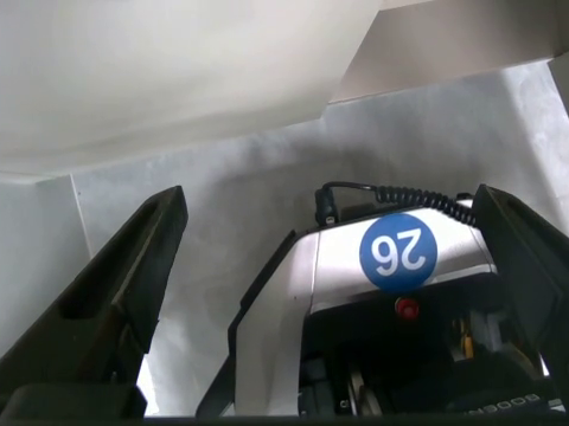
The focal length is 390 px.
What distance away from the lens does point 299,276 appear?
0.458 metres

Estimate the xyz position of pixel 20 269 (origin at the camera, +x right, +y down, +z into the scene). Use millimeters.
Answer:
(-342, 74, 508)

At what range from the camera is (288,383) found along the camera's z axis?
0.462 meters

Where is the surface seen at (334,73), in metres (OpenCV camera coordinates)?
(0.052, -0.144, 0.398)

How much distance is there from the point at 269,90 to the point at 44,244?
0.407m

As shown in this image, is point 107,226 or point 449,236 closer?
point 449,236

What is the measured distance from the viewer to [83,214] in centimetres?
68.3

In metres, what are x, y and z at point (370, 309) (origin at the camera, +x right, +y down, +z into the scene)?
(0.105, 0.119, 0.464)

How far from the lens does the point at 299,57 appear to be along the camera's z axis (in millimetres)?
332

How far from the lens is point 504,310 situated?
471 mm

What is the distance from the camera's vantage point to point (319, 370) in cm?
47.9

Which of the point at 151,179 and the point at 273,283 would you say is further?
the point at 151,179

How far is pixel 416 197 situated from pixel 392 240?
60 millimetres

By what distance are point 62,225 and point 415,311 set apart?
1.800 feet

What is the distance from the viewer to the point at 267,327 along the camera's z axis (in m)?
0.466

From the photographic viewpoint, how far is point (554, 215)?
0.715 m

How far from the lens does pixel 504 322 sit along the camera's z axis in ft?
1.554

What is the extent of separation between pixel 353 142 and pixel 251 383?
0.443m

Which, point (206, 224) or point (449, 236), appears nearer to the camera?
point (449, 236)

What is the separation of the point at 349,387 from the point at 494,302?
0.711 ft

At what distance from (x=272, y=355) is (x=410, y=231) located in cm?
22.7
